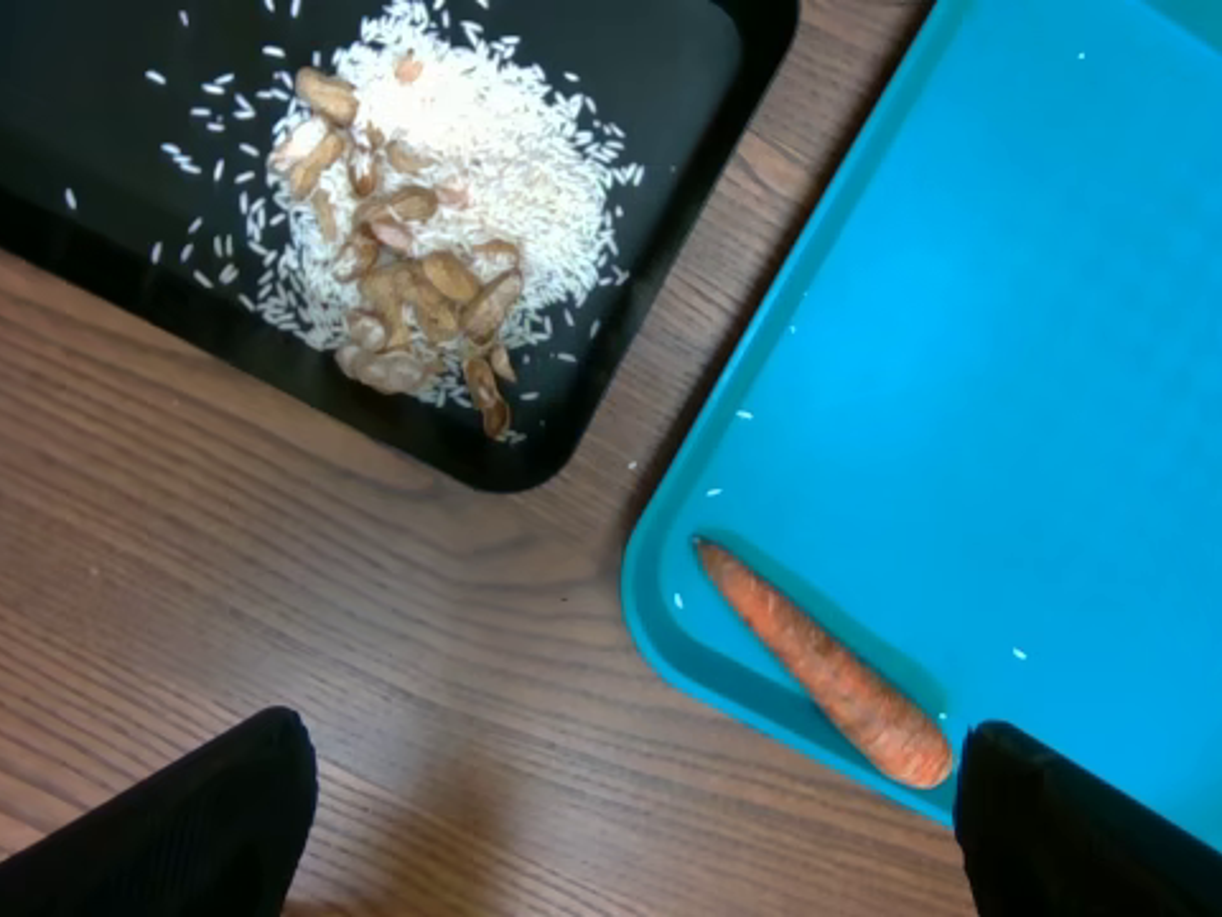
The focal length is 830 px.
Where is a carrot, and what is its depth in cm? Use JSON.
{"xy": [821, 668], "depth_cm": 29.5}
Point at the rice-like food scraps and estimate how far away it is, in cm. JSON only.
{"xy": [444, 220], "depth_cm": 26.2}
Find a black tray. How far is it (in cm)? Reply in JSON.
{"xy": [29, 233], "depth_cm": 27.4}
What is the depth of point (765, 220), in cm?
28.9
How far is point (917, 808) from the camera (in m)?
0.316
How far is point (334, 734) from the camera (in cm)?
31.8
